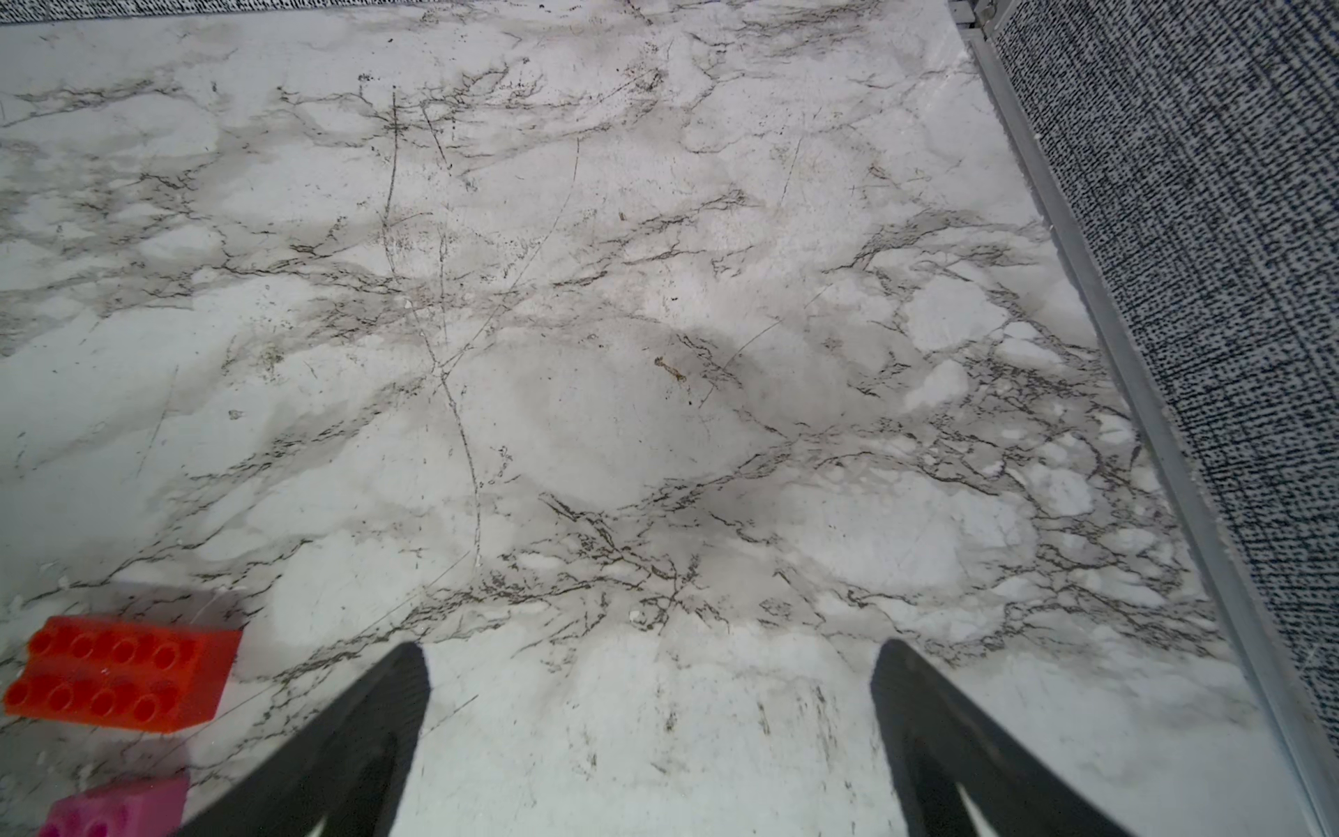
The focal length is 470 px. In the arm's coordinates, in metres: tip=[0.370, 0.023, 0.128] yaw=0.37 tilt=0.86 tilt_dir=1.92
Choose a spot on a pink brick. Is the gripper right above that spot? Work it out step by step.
Pink brick: at (127, 809)
Where the gripper would land: (648, 643)
Error right in the picture ≈ -0.183 m
Error up in the picture ≈ -0.051 m
Picture right, in the arm's axes = (cos(yaw), sin(yaw)) = (cos(0.37), sin(0.37)) = (0.932, 0.362)
Picture up, in the arm's axes = (-sin(yaw), cos(yaw)) = (-0.362, 0.932)
Move = error right · picture right + error up · picture up = -0.183 · (0.932, 0.362) + (-0.051) · (-0.362, 0.932) = (-0.152, -0.114) m
Target = tip + move = (0.370, 0.023) + (-0.152, -0.114) = (0.218, -0.091) m
Distance to move = √((-0.152)² + (-0.114)²) = 0.190 m
Lined up (within 0.02 m)? 0.190 ≥ 0.02, so no
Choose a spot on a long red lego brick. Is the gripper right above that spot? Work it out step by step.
Long red lego brick: at (109, 672)
Where the gripper would land: (648, 643)
Error right in the picture ≈ -0.206 m
Error up in the picture ≈ -0.012 m
Picture right, in the arm's axes = (cos(yaw), sin(yaw)) = (cos(0.37), sin(0.37)) = (0.932, 0.362)
Picture up, in the arm's axes = (-sin(yaw), cos(yaw)) = (-0.362, 0.932)
Move = error right · picture right + error up · picture up = -0.206 · (0.932, 0.362) + (-0.012) · (-0.362, 0.932) = (-0.188, -0.086) m
Target = tip + move = (0.370, 0.023) + (-0.188, -0.086) = (0.182, -0.063) m
Distance to move = √((-0.188)² + (-0.086)²) = 0.207 m
Lined up (within 0.02 m)? 0.207 ≥ 0.02, so no
